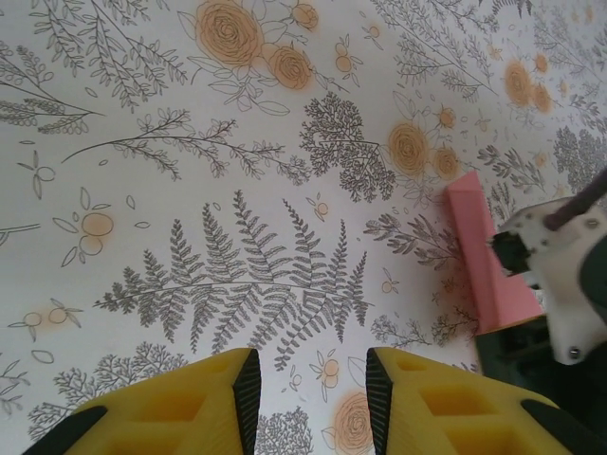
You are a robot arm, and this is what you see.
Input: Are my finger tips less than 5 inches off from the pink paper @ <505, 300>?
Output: Nope.
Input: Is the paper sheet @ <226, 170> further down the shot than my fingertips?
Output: Nope.
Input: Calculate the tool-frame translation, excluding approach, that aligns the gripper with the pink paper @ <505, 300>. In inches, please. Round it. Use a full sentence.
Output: The in-plane displacement from the gripper axis to the pink paper @ <505, 300> amounts to 6 inches to the right and 4 inches down.
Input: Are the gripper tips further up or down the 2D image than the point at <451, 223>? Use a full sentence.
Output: The gripper tips are further down in the 2D image.
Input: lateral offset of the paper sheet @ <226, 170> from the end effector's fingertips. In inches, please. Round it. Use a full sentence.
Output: With respect to the gripper tips, the lateral displacement of the paper sheet @ <226, 170> is 2 inches to the left.
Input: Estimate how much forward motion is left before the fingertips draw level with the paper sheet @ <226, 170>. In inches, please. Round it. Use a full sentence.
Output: Along the gripper's pointing direction, the paper sheet @ <226, 170> lies ahead of the fingertips by 5 inches.
